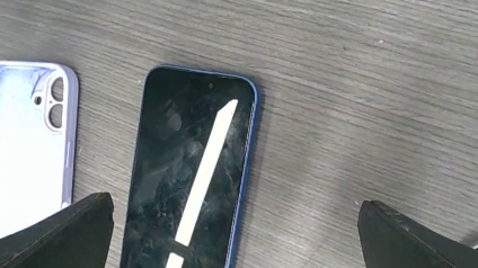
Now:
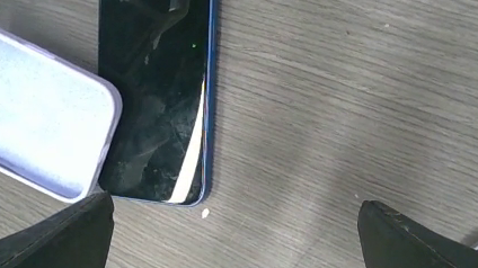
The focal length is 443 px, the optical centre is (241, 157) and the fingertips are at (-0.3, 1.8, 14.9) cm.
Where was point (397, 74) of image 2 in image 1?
[392, 87]
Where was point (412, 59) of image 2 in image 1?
[405, 72]
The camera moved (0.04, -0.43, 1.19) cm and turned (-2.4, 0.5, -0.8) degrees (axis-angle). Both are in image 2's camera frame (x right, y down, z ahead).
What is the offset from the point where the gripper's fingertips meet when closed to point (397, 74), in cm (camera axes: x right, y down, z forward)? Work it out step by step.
In image 1: (392, 87)
Lens distortion: small
Without the rotation = (392, 87) rotated by (2.4, -0.5, 0.8) degrees = (390, 70)
Parallax in x = 390 − 397 = -7 px, too small to triangulate
Depth ≈ 20.5 cm
Right of the camera = (x − centre x) × depth / focal length = (397 − 241) × 20.5 / 443 = 7.2 cm
Down from the camera = (y − centre y) × depth / focal length = (74 − 157) × 20.5 / 443 = -3.8 cm
From the fingertips = (right, down, depth) − fingertips = (7.2, -3.8, 20.5) − (-0.3, 1.8, 14.9) = (7.5, -5.6, 5.6) cm
Between the fingers? no
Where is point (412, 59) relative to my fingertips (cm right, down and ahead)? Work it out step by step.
In image 1: (405, 72)
Lens distortion: small
Without the rotation = (405, 72) rotated by (2.4, -0.5, 0.8) degrees = (403, 55)
Parallax in x = 403 − 412 = -9 px, too small to triangulate
Depth ≈ 20.2 cm
Right of the camera = (x − centre x) × depth / focal length = (412 − 241) × 20.2 / 443 = 7.8 cm
Down from the camera = (y − centre y) × depth / focal length = (59 − 157) × 20.2 / 443 = -4.5 cm
From the fingertips = (right, down, depth) − fingertips = (7.8, -4.5, 20.2) − (-0.3, 1.8, 14.9) = (8.1, -6.3, 5.3) cm
Between the fingers? no
